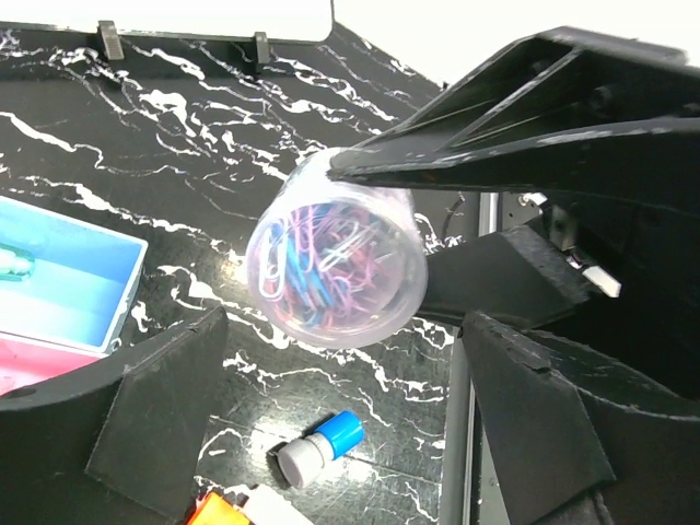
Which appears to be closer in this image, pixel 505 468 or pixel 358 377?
pixel 505 468

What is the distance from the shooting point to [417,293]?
14.2cm

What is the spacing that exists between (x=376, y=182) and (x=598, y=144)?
59 mm

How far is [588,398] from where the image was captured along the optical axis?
0.075 m

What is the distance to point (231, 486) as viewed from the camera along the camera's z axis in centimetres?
30.2

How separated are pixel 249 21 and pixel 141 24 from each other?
0.353ft

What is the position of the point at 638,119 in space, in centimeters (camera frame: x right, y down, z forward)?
(7.4, -3.8, 10.9)

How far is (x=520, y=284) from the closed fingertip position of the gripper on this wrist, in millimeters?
66

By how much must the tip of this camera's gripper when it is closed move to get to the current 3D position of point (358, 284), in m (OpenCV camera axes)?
(0.004, -0.013, -0.007)

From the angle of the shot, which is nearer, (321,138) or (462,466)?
(462,466)

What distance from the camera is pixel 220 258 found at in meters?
0.364

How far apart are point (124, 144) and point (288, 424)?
0.895 ft

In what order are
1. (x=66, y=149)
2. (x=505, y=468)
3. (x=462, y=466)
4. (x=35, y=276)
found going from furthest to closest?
(x=462, y=466), (x=66, y=149), (x=35, y=276), (x=505, y=468)

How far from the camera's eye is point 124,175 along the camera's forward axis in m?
0.353

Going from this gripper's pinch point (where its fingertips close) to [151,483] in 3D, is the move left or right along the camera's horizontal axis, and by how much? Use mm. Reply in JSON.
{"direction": "left", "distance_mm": 42}

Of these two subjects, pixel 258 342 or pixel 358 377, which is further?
pixel 358 377

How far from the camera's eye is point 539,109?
125 mm

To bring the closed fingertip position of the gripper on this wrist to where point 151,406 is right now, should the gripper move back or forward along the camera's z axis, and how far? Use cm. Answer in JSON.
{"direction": "back", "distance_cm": 5.7}

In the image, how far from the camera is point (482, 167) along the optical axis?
0.113m

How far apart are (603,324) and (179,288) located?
296mm

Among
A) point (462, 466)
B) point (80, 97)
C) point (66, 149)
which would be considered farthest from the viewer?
point (462, 466)

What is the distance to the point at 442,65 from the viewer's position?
2.123ft

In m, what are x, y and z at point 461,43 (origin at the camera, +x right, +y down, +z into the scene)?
(0.164, -0.335, 0.635)

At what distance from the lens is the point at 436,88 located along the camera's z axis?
61.6 cm

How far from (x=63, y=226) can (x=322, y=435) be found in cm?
22.6

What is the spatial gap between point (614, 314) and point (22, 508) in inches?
6.21

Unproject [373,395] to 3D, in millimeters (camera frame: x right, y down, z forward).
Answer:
(20, 115, 381)
